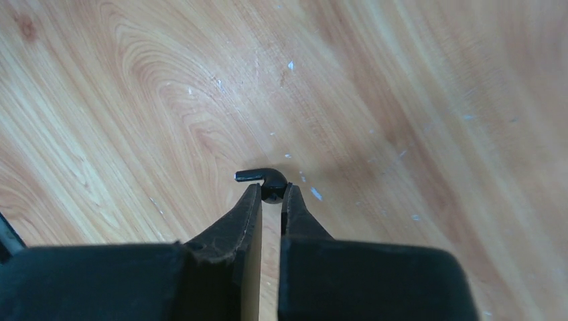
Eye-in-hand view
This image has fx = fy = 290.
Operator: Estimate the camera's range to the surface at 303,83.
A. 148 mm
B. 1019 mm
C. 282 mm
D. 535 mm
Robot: A.
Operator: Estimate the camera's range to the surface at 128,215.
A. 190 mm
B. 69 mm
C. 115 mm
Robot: A.
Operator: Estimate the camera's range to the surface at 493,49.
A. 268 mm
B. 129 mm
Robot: B.
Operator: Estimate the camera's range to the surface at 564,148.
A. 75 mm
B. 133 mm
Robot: B.
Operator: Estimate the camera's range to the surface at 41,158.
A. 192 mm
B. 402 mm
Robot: A.
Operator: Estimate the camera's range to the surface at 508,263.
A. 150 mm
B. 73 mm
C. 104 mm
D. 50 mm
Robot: A.
